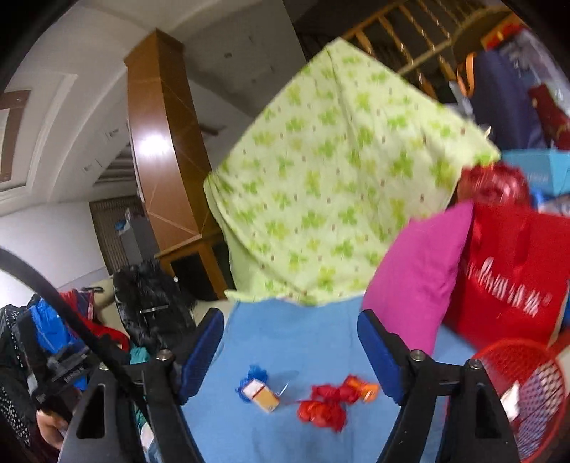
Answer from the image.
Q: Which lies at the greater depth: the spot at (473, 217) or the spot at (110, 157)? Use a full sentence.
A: Depth comparison of the spot at (473, 217) and the spot at (110, 157): the farther is the spot at (110, 157).
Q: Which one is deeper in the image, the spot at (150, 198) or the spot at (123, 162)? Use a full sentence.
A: Ranking the spot at (123, 162) and the spot at (150, 198) by depth, the farther comes out as the spot at (123, 162).
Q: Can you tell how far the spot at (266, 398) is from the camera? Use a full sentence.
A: The range from the camera to the spot at (266, 398) is 42.6 centimeters.
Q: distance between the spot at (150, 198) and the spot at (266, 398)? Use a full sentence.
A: The distance separating the spot at (150, 198) and the spot at (266, 398) is roughly 131.0 centimeters.
